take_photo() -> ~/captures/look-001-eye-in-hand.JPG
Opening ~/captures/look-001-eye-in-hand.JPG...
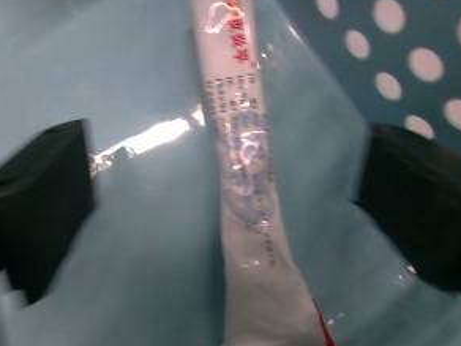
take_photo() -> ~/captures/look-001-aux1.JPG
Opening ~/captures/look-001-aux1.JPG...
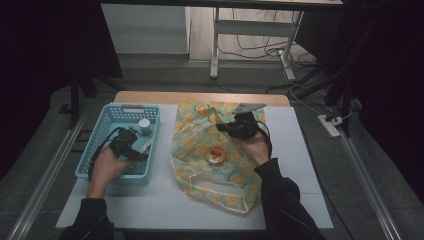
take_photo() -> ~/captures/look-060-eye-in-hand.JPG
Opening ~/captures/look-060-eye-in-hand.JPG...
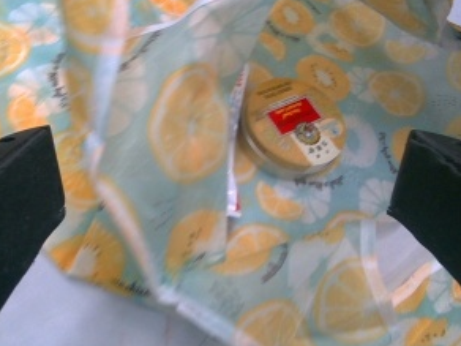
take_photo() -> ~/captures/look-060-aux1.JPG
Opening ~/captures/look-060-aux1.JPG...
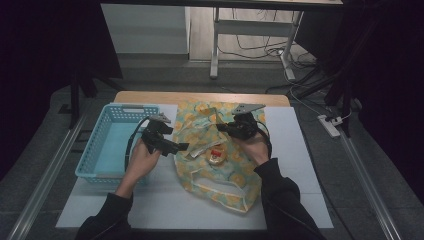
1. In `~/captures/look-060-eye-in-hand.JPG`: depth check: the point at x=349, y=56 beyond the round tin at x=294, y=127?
Yep
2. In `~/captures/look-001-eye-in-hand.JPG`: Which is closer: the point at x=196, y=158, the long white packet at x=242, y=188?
The long white packet at x=242, y=188
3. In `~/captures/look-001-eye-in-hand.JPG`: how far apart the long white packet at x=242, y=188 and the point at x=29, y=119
~0.077 metres
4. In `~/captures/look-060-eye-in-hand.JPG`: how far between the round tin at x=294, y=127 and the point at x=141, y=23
~0.143 metres
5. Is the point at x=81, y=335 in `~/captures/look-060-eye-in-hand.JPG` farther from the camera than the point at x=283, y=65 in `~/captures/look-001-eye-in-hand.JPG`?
Yep
